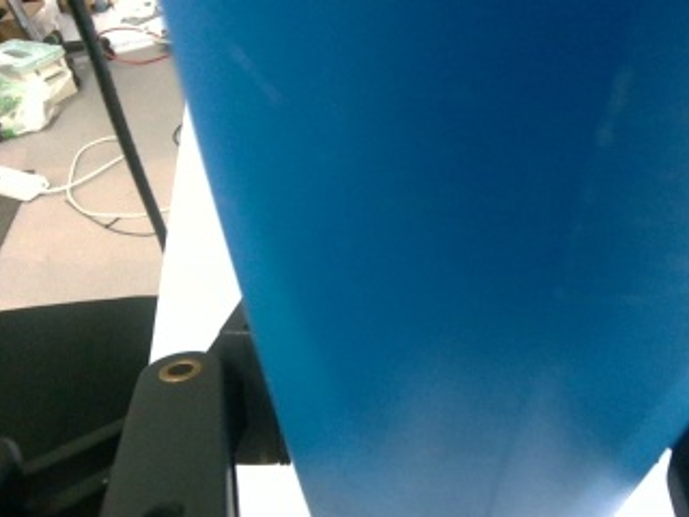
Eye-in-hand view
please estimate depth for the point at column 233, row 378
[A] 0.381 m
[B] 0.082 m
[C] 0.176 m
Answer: B
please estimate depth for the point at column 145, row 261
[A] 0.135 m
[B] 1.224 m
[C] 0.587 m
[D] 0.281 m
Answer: B
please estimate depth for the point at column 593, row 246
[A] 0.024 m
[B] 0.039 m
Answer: B
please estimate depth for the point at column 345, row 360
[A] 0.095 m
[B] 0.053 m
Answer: B
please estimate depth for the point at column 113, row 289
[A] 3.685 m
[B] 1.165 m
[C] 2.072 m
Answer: B
